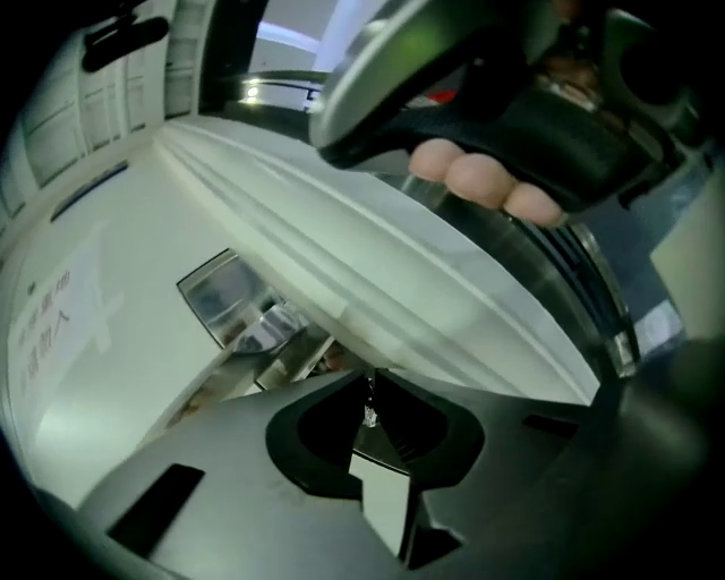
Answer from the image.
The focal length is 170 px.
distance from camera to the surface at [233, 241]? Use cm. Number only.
16
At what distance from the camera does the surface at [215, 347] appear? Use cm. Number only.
11
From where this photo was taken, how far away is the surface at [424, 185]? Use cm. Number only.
32
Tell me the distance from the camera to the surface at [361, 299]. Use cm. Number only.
14
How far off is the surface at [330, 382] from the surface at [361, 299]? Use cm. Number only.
7
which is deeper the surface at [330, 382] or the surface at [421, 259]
surface at [421, 259]
